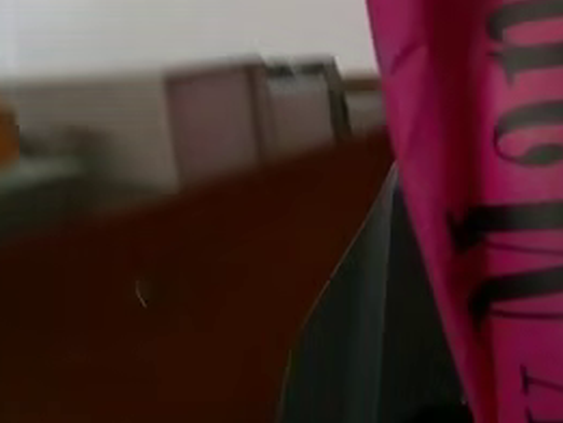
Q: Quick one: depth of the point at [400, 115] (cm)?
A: 6.0 cm
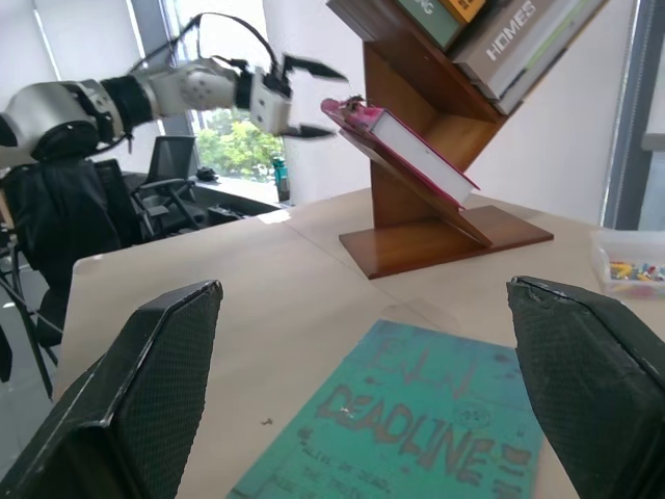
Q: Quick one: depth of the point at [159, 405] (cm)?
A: 6.7 cm
